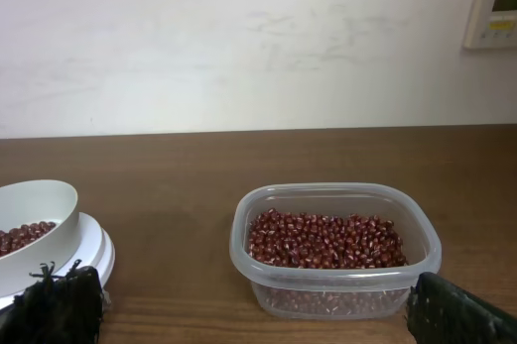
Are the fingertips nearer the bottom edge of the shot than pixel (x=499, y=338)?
No
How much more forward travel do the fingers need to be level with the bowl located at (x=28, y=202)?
20.5 cm
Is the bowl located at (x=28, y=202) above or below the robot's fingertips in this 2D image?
Above
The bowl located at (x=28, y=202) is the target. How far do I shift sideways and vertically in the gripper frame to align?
Left 23.5 cm; down 9.4 cm
